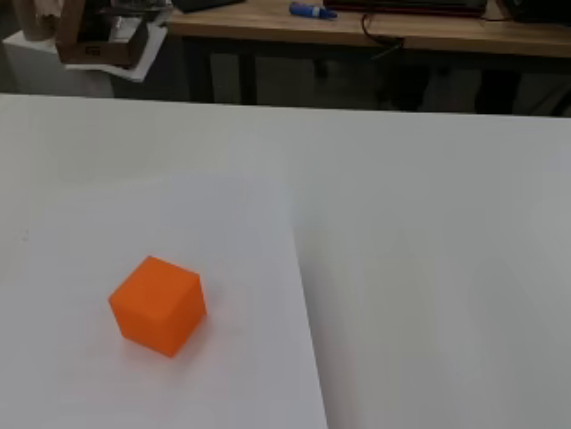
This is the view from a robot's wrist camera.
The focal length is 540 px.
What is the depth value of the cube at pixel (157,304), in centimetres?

Its depth is about 32.9 cm.

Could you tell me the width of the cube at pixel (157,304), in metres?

Roughly 0.056 m.

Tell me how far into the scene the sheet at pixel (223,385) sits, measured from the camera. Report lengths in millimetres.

That's 333 mm.

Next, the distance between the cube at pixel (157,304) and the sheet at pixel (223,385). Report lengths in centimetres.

I'd say 6.4 cm.

